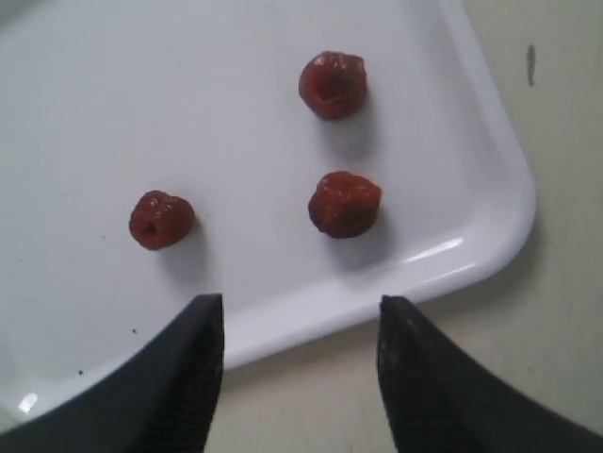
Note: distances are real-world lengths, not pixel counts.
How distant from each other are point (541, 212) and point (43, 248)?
219mm

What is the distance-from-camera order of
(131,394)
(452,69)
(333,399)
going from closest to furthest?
(131,394) → (452,69) → (333,399)

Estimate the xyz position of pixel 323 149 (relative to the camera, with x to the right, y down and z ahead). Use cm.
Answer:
(0.9, -2.2, 18.7)

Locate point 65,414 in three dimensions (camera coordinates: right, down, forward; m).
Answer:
(-0.033, 0.030, 0.066)

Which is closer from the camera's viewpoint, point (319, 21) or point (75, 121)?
point (319, 21)

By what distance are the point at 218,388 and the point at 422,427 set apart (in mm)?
51

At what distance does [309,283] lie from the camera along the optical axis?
19.5 centimetres

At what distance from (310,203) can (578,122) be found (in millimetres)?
100

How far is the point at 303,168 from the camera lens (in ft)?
0.623

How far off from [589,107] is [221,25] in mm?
142

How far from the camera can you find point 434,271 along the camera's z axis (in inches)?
6.97

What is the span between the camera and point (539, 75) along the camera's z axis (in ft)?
0.553

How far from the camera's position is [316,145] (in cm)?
18.8

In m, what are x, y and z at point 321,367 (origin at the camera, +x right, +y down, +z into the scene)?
(0.009, 0.069, 0.198)

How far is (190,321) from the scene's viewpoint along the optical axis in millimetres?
98

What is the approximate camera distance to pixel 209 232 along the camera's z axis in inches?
7.99

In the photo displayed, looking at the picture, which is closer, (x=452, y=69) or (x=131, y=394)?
(x=131, y=394)

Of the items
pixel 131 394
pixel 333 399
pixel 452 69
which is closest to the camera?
pixel 131 394

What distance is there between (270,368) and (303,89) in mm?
120

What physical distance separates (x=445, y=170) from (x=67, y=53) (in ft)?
0.564

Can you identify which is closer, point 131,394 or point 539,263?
point 131,394

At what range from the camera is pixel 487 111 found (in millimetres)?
170

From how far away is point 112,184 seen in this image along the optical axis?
212mm
